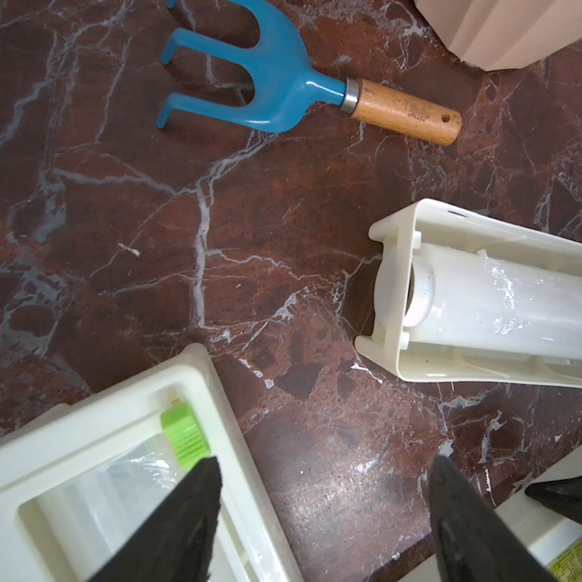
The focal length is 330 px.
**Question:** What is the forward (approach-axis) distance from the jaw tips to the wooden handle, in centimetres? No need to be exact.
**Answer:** 18 centimeters.

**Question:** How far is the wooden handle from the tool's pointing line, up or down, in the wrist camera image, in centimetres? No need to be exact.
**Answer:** Up: 9 centimeters.

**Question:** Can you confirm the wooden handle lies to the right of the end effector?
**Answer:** Yes.

